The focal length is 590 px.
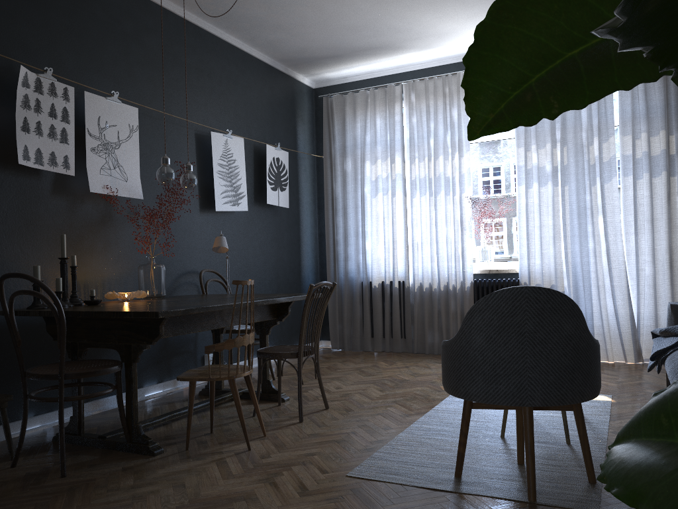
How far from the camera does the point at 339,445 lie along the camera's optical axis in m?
2.97

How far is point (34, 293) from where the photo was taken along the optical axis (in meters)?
2.63

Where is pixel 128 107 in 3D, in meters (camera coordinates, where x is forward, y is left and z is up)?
(4.06, 1.45, 1.08)

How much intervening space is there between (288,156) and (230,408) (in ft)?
9.63

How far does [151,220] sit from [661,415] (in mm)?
3927

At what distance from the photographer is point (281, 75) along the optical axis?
6081 mm

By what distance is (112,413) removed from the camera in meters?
3.78

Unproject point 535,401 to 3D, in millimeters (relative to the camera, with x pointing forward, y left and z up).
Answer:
(2202, -739, -515)

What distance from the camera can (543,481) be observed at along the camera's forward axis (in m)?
2.39

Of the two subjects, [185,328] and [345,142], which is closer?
[185,328]

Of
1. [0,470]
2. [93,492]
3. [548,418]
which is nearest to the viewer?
[93,492]

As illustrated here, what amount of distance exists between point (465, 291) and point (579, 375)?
3511 millimetres

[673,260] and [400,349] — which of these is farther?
[400,349]

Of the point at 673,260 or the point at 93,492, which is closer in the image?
the point at 93,492

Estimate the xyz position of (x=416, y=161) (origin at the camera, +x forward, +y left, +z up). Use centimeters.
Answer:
(598, -79, 104)

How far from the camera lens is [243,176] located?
17.3 feet

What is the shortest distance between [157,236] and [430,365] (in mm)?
2646

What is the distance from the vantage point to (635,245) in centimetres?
507

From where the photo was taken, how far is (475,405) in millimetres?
2466

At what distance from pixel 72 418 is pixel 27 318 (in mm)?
701

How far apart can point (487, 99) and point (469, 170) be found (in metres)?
5.44

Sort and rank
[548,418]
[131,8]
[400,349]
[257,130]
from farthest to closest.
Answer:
1. [400,349]
2. [257,130]
3. [131,8]
4. [548,418]

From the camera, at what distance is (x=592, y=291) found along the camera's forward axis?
17.2 ft
